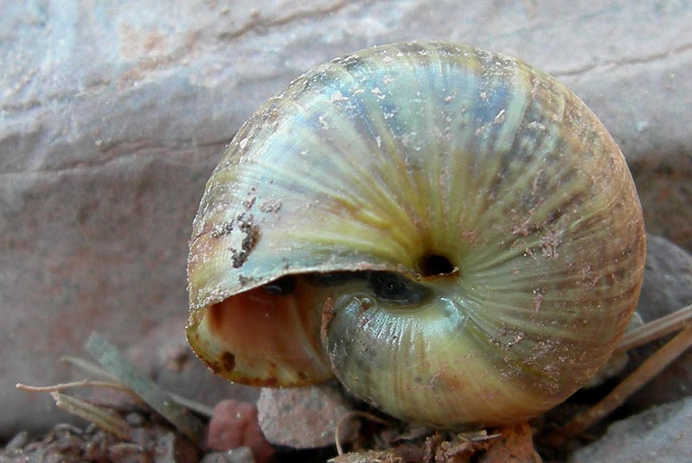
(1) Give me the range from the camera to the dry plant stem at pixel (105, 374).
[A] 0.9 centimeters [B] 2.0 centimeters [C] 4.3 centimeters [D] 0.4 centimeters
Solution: C
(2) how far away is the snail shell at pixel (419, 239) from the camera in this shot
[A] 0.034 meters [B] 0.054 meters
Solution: A
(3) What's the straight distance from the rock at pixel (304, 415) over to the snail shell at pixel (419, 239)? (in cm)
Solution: 1.0 centimeters.
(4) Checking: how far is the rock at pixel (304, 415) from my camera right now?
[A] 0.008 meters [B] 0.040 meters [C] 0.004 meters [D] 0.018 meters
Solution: B
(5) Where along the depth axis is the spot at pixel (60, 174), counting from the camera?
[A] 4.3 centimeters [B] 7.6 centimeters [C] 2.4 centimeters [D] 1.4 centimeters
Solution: A
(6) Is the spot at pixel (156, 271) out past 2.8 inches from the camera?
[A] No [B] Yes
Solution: A
